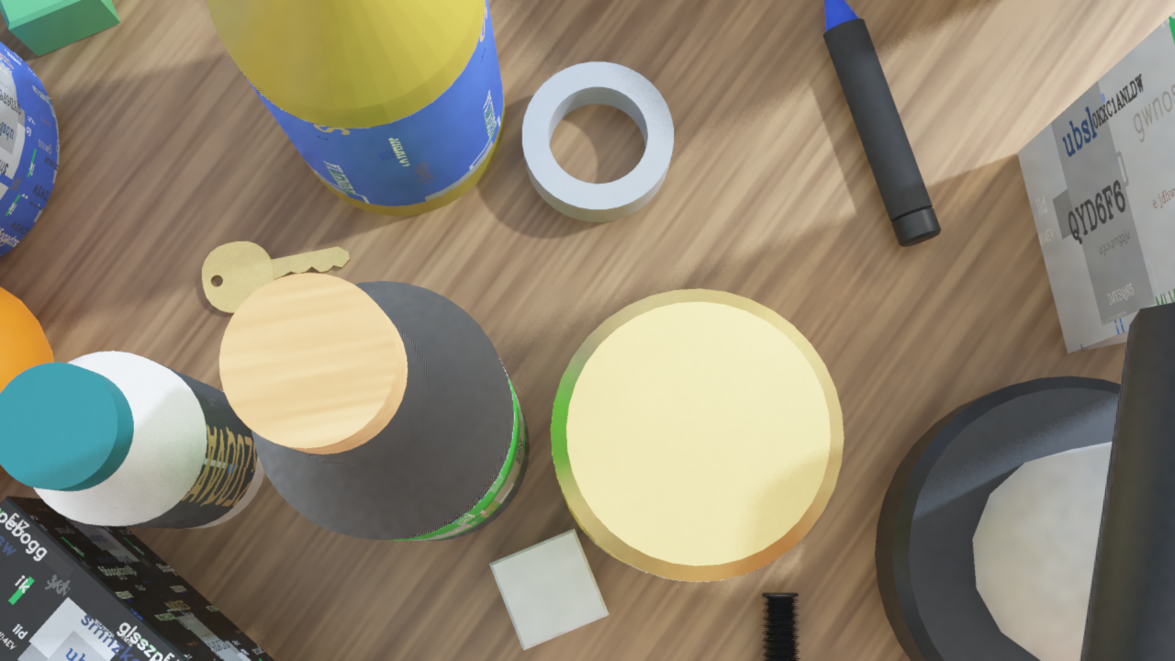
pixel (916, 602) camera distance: 44 cm
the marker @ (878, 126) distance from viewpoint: 48 cm
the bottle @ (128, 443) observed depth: 36 cm
